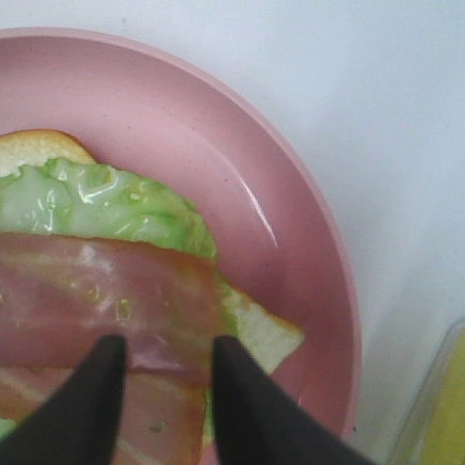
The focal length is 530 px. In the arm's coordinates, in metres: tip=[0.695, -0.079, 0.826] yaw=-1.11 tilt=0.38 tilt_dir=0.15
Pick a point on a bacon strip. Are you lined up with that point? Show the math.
Bacon strip: at (156, 459)
Where the gripper would land: (150, 335)
Offset right in the image ~ 0.002 m
Offset up in the image ~ -0.040 m
Image right, in the arm's axes = (cos(yaw), sin(yaw)) = (cos(-1.11), sin(-1.11)) = (0.445, -0.896)
Image up, in the arm's axes = (-sin(yaw), cos(yaw)) = (0.896, 0.445)
Move = offset right * image right + offset up * image up = 0.002 * (0.445, -0.896) + (-0.040) * (0.896, 0.445) = (-0.035, -0.020) m
Goal = tip + move = (0.695, -0.079) + (-0.035, -0.020) = (0.660, -0.099) m
Distance to move = sqrt((-0.035)**2 + (-0.020)**2) = 0.040 m
Lined up (within 0.02 m)? 0.040 >= 0.02, so no
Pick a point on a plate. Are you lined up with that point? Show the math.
Plate: at (154, 116)
Where the gripper would land: (150, 335)
Offset right in the image ~ 0.005 m
Offset up in the image ~ 0.078 m
Image right, in the arm's axes = (cos(yaw), sin(yaw)) = (cos(-1.11), sin(-1.11)) = (0.445, -0.896)
Image up, in the arm's axes = (-sin(yaw), cos(yaw)) = (0.896, 0.445)
Move = offset right * image right + offset up * image up = 0.005 * (0.445, -0.896) + 0.078 * (0.896, 0.445) = (0.072, 0.030) m
Goal = tip + move = (0.695, -0.079) + (0.072, 0.030) = (0.767, -0.049) m
Distance to move = sqrt(0.072**2 + 0.030**2) = 0.078 m
Lined up (within 0.02 m)? 0.078 >= 0.02, so no
